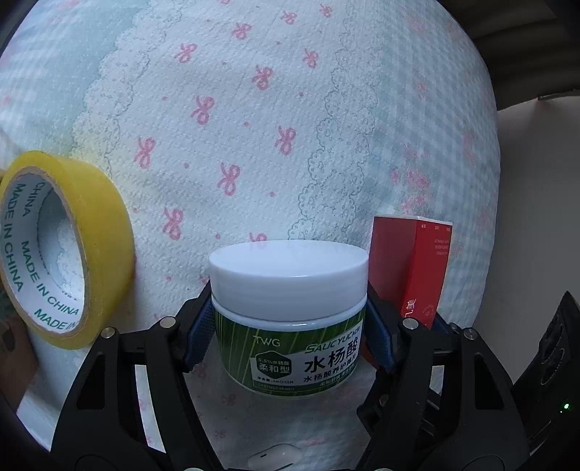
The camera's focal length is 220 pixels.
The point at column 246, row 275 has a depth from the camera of 7 cm.
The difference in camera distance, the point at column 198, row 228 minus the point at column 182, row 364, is 4 cm.
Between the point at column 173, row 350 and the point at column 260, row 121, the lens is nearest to the point at column 173, row 350.
